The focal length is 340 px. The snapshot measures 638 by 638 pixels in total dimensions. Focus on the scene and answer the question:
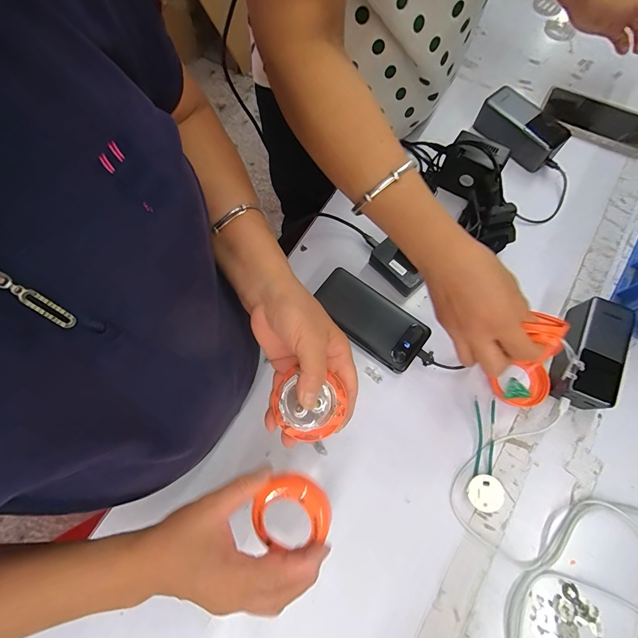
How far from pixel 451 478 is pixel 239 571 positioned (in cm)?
27.6

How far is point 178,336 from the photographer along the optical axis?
0.815 ft

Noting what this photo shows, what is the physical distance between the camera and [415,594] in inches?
15.25

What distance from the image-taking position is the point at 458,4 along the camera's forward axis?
37.5 centimetres

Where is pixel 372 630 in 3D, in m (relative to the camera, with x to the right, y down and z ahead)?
(0.057, 0.339, 0.376)

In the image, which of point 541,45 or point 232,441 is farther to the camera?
point 541,45

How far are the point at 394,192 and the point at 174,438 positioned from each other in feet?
0.90

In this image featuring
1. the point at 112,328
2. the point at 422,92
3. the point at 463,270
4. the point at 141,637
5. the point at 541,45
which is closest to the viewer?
the point at 112,328

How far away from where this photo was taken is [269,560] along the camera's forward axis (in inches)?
10.29

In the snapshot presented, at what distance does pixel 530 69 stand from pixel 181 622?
1.01 m

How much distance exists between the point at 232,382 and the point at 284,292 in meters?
0.10

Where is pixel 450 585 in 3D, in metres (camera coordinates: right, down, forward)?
(0.147, 0.299, 0.389)

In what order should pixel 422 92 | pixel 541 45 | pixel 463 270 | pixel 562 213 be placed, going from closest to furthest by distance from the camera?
pixel 463 270 → pixel 422 92 → pixel 562 213 → pixel 541 45

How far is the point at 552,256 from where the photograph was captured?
1.679ft

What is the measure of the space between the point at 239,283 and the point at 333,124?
0.15 meters

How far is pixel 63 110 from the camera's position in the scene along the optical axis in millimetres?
163

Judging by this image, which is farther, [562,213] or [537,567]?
[562,213]

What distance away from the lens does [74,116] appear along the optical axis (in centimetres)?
16.6

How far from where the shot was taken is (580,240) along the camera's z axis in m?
0.52

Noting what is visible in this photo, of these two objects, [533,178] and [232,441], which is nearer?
[232,441]

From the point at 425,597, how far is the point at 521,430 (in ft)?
0.73

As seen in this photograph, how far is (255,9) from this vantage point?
268mm

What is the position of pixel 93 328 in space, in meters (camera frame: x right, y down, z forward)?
(-0.133, 0.006, 0.202)
